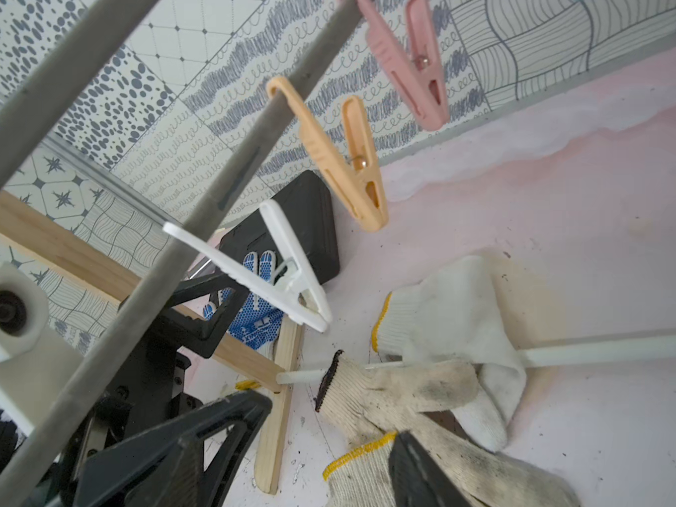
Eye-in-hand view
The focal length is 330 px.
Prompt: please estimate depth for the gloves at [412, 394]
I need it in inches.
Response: About 11.3 in

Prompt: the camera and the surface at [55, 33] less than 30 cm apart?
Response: Nope

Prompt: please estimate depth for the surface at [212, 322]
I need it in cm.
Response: About 21.7 cm

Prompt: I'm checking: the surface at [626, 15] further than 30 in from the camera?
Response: Nope

